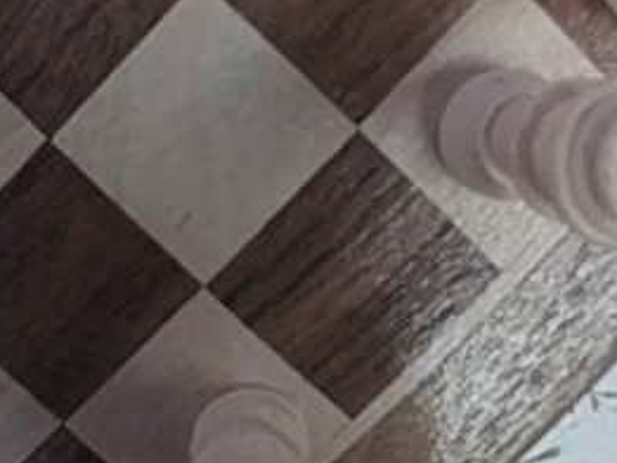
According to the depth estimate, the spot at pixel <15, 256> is 10.9 centimetres from the camera.
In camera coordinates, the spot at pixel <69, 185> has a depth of 10.8 centimetres.
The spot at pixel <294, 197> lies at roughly 11.1 centimetres from the camera.
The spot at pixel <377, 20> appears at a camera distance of 10.7 centimetres.
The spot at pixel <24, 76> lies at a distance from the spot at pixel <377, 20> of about 4.9 centimetres.
